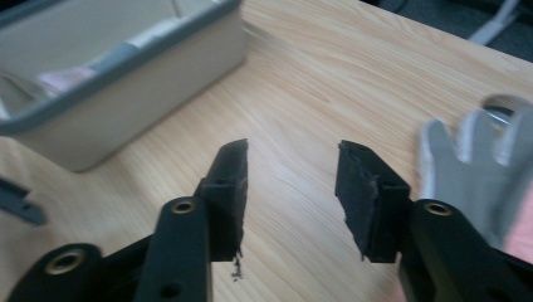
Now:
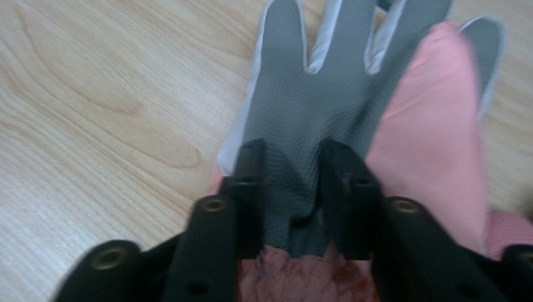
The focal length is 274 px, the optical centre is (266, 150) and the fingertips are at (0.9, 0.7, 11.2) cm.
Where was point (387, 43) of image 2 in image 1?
[512, 149]
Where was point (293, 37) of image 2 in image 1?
[444, 141]
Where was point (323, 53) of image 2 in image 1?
[464, 151]
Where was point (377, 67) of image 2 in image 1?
[505, 161]
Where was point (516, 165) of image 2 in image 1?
out of view
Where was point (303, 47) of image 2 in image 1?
[450, 147]
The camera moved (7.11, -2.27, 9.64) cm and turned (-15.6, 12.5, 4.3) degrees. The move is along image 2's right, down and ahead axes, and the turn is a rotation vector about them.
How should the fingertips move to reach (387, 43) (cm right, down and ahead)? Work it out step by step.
Match in image 1: (512, 149)
Lens distortion: small, but the parallax is too slight for a reliable depth
Estimated depth ≈ 11.0 cm
Right of the camera = (x - centre x) × depth / focal length = (387 - 266) × 11.0 / 274 = 4.9 cm
Down from the camera = (y - centre y) × depth / focal length = (43 - 150) × 11.0 / 274 = -4.3 cm
From the fingertips = (right, down, depth) - fingertips = (4.9, -4.3, 11.0) - (0.9, 0.7, 11.2) = (4.0, -5.0, -0.2) cm
If I closed now, would that point be between the fingertips? no
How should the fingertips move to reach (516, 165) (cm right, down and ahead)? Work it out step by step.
Match in image 1: out of view, so can't triangulate
Estimated depth ≈ 14.0 cm
Right of the camera = (x - centre x) × depth / focal length = (516 - 266) × 14.0 / 274 = 12.8 cm
Down from the camera = (y - centre y) × depth / focal length = (165 - 150) × 14.0 / 274 = 0.8 cm
From the fingertips = (right, down, depth) - fingertips = (12.8, 0.8, 14.0) - (0.9, 0.7, 11.2) = (11.9, 0.1, 2.8) cm
If I closed now, would that point be between the fingertips? no
